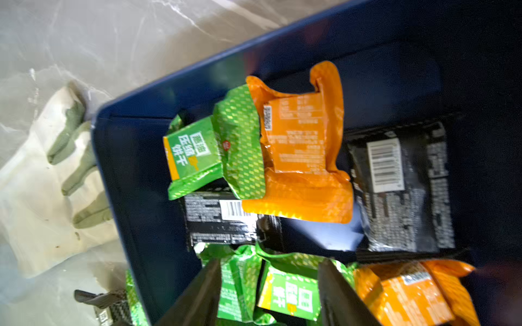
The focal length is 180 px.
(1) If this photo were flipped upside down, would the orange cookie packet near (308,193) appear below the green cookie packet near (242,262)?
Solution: yes
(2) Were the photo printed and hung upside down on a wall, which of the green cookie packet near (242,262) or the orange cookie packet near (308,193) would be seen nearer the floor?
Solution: the orange cookie packet
